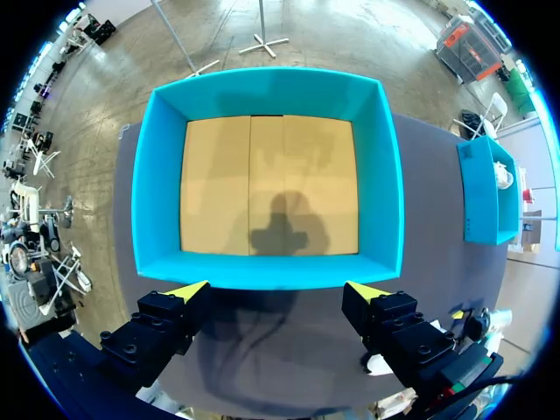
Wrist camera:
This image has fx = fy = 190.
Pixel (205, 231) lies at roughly 0.336 m from the camera.
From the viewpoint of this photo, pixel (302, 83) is 0.236 m away.
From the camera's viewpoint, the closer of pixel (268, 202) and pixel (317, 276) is pixel (317, 276).
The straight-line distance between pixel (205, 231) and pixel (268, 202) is 0.134 m.
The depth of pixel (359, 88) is 0.225 m.
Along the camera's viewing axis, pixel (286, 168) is 0.338 m out.
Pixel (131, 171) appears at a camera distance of 0.342 m.
